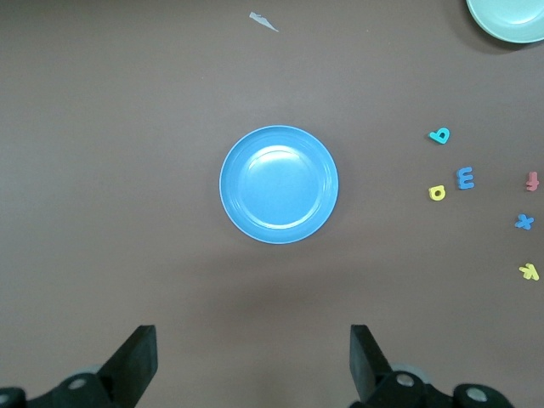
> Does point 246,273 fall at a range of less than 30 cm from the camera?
no
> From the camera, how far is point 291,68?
about 55.0 cm
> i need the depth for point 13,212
about 57.4 cm
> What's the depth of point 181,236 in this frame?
about 58.0 cm
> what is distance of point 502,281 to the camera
about 59.2 cm
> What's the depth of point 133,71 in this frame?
about 54.9 cm
